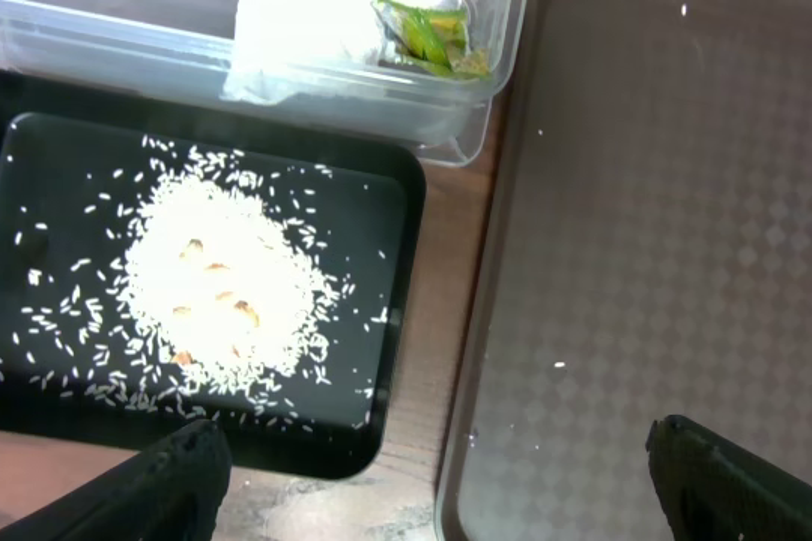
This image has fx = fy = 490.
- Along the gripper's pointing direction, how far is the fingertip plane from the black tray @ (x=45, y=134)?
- ~23.6 cm
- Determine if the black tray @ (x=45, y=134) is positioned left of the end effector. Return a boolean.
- true
